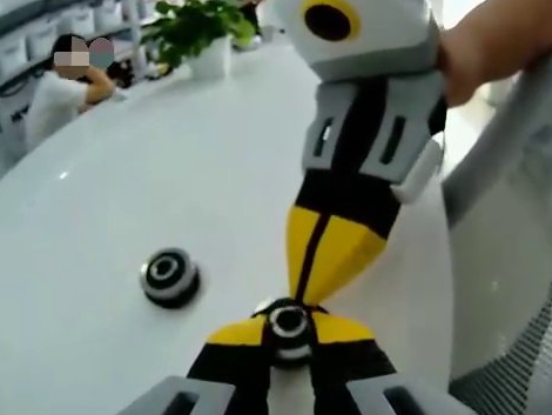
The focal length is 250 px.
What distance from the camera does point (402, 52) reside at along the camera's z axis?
87 mm

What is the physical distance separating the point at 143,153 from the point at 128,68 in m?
2.591

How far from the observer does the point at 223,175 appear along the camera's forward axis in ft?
0.883

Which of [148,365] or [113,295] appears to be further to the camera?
[113,295]

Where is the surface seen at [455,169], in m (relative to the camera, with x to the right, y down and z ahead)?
(0.187, -0.039, 0.211)

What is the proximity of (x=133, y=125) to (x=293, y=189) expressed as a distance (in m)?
0.444

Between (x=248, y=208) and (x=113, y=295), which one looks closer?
(x=113, y=295)

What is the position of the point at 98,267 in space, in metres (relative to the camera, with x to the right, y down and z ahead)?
(-0.166, 0.056, 0.185)

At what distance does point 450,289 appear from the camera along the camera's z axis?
0.452 feet

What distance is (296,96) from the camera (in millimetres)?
453

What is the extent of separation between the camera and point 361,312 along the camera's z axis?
14.1cm

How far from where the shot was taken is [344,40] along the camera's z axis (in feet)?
0.313

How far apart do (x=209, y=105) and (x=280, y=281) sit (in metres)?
0.434

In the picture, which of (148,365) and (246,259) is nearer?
(148,365)

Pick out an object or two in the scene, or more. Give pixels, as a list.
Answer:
- person (64, 91)
- black rubber ring (288, 327)

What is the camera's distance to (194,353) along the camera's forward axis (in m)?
0.130

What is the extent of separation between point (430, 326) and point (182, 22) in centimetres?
82.5

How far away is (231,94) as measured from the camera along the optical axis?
0.523 m
